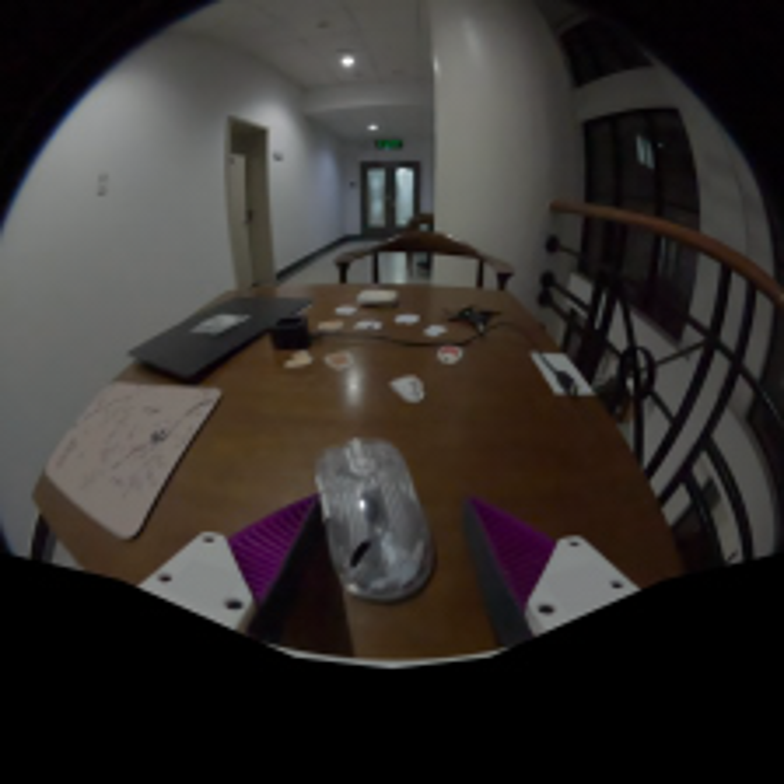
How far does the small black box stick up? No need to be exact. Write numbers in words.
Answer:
three centimetres
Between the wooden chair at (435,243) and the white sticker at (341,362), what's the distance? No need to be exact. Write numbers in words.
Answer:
one hundred five centimetres
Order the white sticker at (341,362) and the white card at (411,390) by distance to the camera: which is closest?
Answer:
the white card
